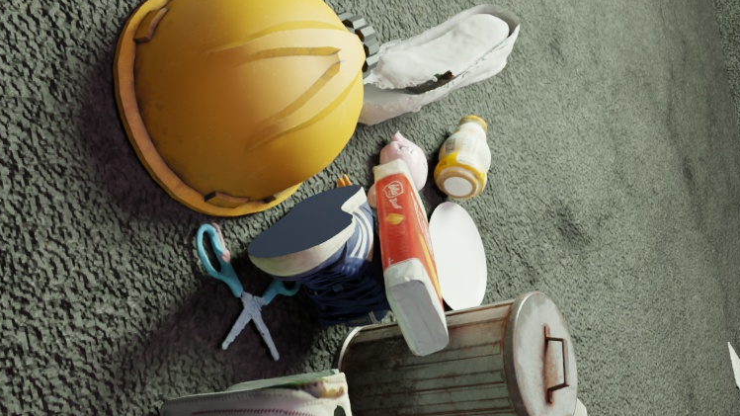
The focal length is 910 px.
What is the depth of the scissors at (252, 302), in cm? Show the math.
Edges: (202, 224), (277, 360)
Actual size parallel to the image plane ≈ 13.3 cm
Apparent size = √((277 − 202)² + (360 − 224)²) = 155 px
Depth = focal length × actual size / apparent size = 910 × 13.3 / 155 = 78.1 cm
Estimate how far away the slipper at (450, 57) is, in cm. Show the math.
Edges: (364, 92), (520, 28)
Actual size parallel to the image plane ≈ 18.5 cm
Apparent size = √((520 − 364)² + (92 − 28)²) = 169 px
Depth = focal length × actual size / apparent size = 910 × 18.5 / 169 = 99.6 cm
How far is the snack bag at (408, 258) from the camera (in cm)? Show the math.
Edges: (387, 162), (424, 356)
Actual size parallel to the image plane ≈ 18.0 cm
Apparent size = √((424 − 387)² + (356 − 162)²) = 197 px
Depth = focal length × actual size / apparent size = 910 × 18.0 / 197 = 83.1 cm
